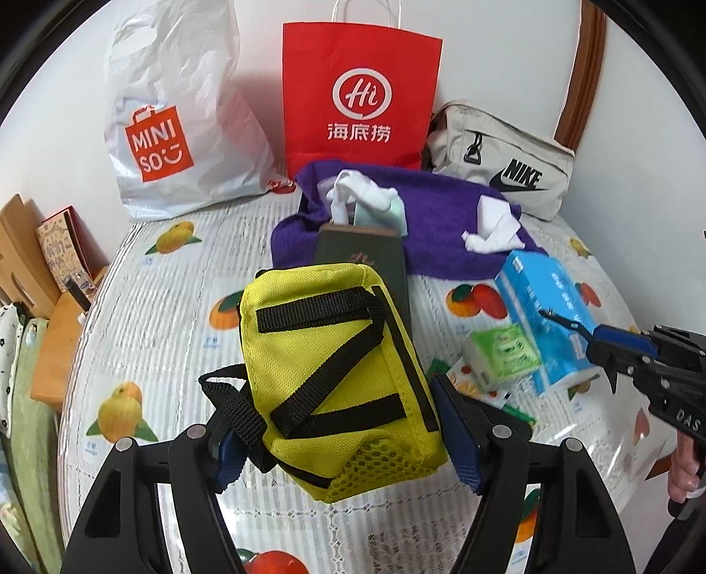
Q: Next: depth of the purple towel at (441,207) minus depth of the yellow pouch at (335,375).
Options: 15.7 cm | 29.4 cm | 55.3 cm
A: 29.4 cm
Q: Next: depth of the fruit-print table at (176,309) minus depth of the spot at (256,443).
Options: 28.8 cm | 16.6 cm
A: 16.6 cm
Q: Next: depth of the spot at (172,438) minus depth of the spot at (455,399).
Options: 11.5 cm | 16.9 cm | 7.9 cm | 24.7 cm
A: 7.9 cm
Q: Next: depth of the spot at (313,82) minus depth of the dark green box at (379,261).
Options: 13.3 cm | 6.3 cm | 27.9 cm
A: 6.3 cm
Q: quick check: the spot at (361,317) or the spot at (248,262) closer to cam?
Options: the spot at (248,262) | the spot at (361,317)
A: the spot at (361,317)
Q: How far into the scene is the spot at (475,444), counting from the camera?
Options: 4.6 cm | 6.8 cm
A: 6.8 cm
Q: How far would I have to move to get from the fruit-print table at (176,309) to the spot at (172,438) in a straight line?
Options: 25.1 cm | 7.4 cm | 13.6 cm
A: 13.6 cm
Q: Judging from the image, how far is the purple towel at (441,207) from the dark green box at (379,261)?
Options: 24.9 cm | 6.4 cm | 49.2 cm | 12.6 cm
A: 24.9 cm
